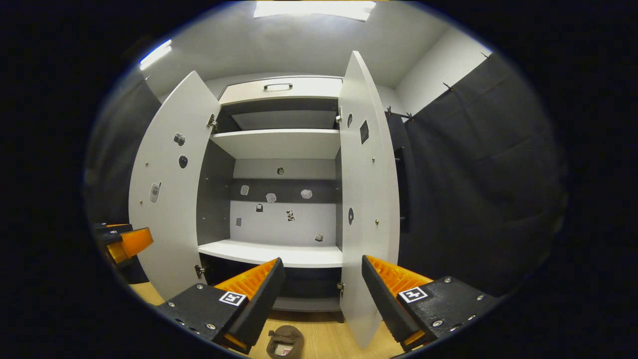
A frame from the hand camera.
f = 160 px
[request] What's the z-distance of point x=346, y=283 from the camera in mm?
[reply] 324mm
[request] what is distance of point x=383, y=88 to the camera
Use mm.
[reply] 1752mm
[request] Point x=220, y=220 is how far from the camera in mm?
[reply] 567mm
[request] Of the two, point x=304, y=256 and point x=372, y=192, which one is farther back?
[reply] point x=304, y=256
